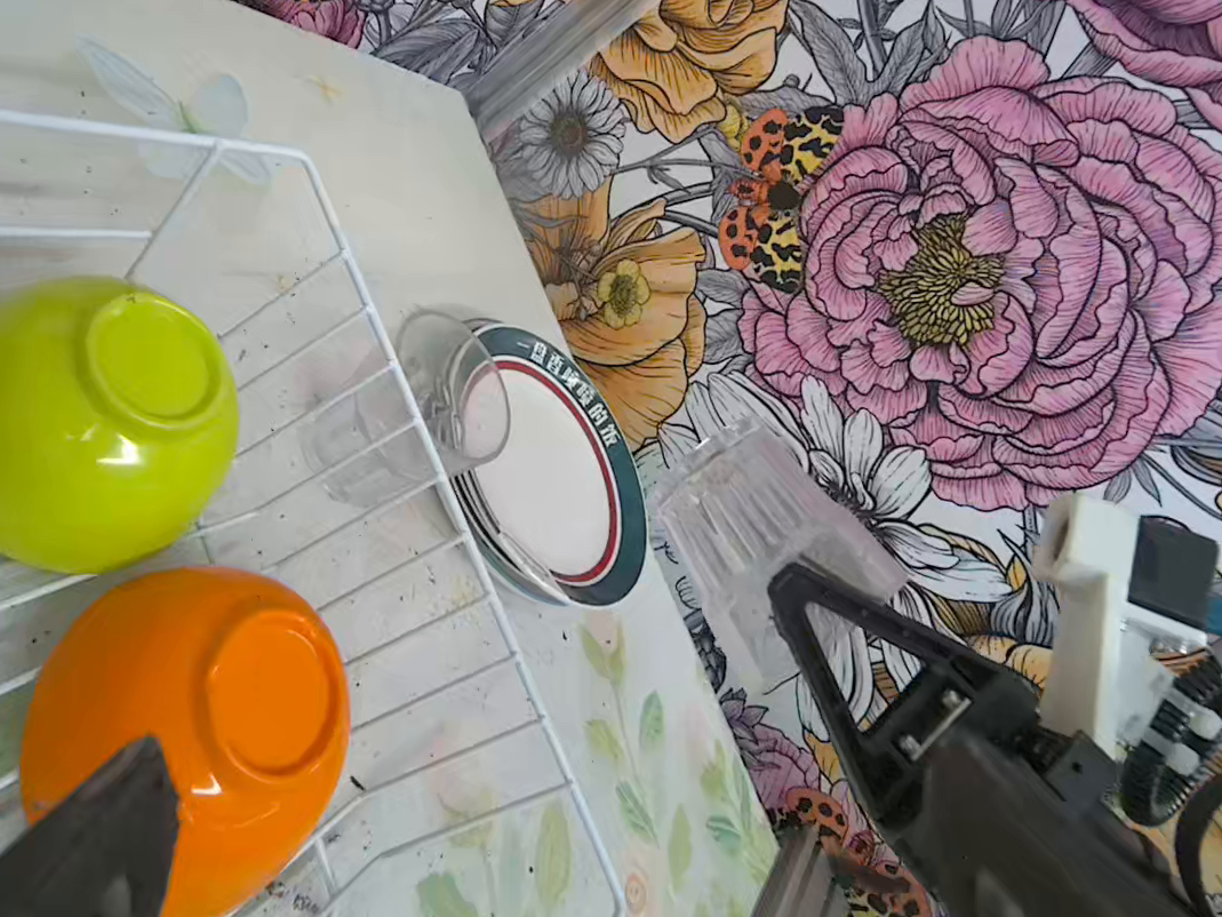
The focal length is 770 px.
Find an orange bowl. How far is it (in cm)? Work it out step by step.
Pixel: (198, 660)
Edge pixels: (70, 630), (311, 829)
Size in pixels = √((311 - 70)² + (829 - 630)²) = 313 px
Real size ≈ 10.5 cm
Distance = focal length × real size / size in pixels = 770 × 10.5 / 313 = 25.8 cm
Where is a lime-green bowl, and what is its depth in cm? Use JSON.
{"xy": [76, 407], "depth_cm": 26.1}
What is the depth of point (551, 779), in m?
0.466
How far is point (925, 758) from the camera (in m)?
0.258
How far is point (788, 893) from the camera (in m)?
0.621
